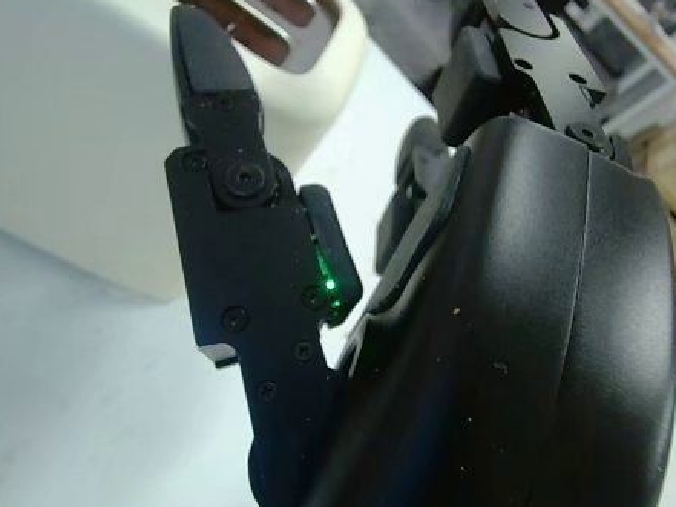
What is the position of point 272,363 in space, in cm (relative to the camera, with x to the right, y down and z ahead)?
(-1.0, 1.7, 7.1)

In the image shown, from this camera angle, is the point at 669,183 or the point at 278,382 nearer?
the point at 278,382

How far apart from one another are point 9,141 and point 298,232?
16.3 cm

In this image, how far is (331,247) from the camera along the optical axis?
0.082 meters

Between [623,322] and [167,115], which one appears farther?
[167,115]

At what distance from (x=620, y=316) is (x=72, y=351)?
23.6 cm

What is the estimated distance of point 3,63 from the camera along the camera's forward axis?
0.154m

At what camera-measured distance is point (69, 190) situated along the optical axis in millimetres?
193

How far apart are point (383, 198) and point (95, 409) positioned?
27.4cm

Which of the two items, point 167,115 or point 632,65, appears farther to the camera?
point 632,65

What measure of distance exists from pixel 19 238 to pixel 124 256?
0.063 meters

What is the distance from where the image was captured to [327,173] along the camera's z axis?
38.8 centimetres

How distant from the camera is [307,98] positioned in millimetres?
168

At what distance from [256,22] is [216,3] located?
0.017 meters

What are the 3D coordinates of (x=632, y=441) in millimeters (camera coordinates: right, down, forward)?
(36, 23, 57)

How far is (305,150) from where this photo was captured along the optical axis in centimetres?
18.4

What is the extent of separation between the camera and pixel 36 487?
196 millimetres

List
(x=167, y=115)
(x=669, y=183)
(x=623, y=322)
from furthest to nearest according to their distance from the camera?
(x=669, y=183) > (x=167, y=115) > (x=623, y=322)

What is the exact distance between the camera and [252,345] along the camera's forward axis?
72mm

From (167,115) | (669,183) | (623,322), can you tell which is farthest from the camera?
(669,183)

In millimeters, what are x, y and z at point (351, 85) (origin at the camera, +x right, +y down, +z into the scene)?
(6, -71, 190)

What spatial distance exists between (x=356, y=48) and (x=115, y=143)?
108 millimetres

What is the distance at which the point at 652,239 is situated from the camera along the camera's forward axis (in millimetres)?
70
